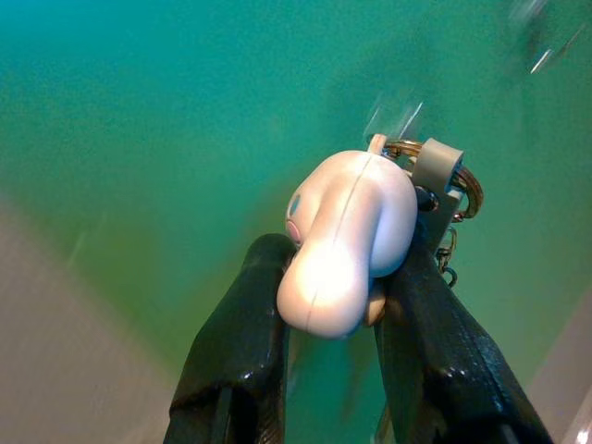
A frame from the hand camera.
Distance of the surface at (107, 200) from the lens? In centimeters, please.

About 10.0 cm.

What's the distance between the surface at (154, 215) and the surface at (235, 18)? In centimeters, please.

About 5.7 cm.

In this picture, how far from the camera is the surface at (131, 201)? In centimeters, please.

About 10.2 cm.

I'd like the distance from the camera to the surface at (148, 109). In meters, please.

About 0.097 m.

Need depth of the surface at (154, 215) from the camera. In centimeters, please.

About 10.5 cm.

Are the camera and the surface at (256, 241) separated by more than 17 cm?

No.

